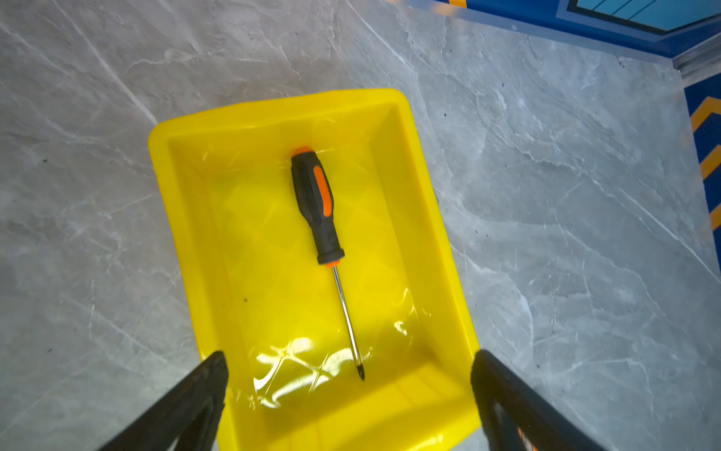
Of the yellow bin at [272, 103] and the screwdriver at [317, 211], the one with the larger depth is the screwdriver.
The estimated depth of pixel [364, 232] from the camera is 254 millimeters.
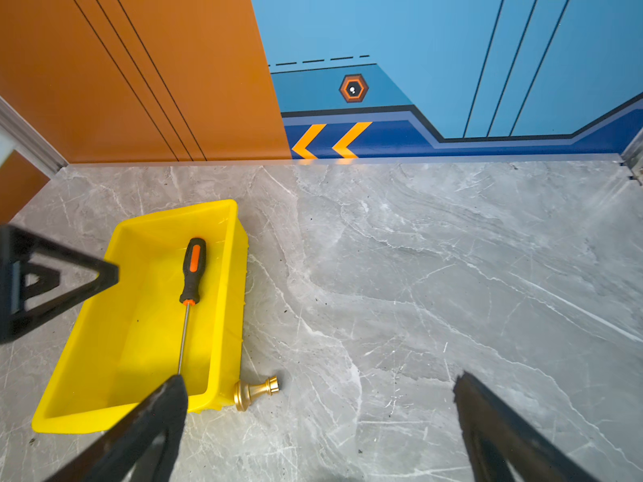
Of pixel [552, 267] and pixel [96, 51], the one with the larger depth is pixel [96, 51].
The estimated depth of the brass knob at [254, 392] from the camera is 299 millimeters.
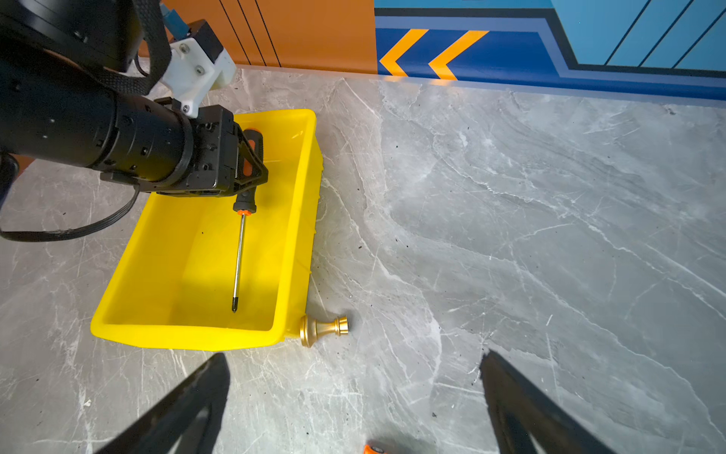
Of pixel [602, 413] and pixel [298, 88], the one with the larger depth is pixel [298, 88].
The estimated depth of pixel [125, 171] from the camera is 178 millimeters.
